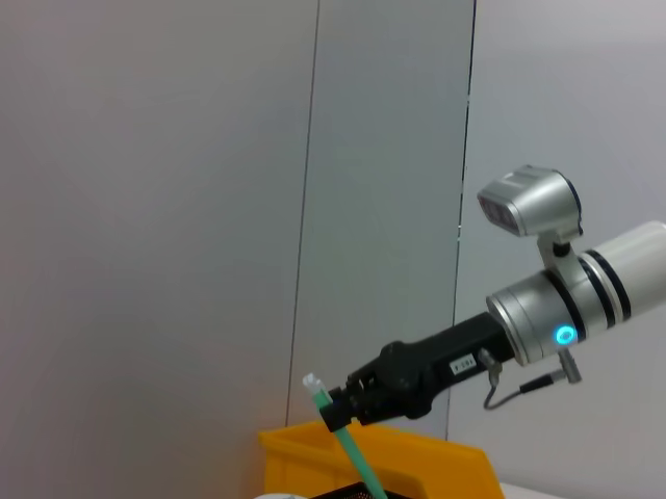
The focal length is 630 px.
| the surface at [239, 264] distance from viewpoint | 632 mm |
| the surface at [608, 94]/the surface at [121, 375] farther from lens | the surface at [608, 94] |
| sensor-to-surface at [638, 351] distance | 902 mm |
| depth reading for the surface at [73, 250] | 486 mm |
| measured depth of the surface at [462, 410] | 1026 mm |
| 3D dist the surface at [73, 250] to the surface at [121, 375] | 114 mm |
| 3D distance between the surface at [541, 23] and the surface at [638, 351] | 518 mm |
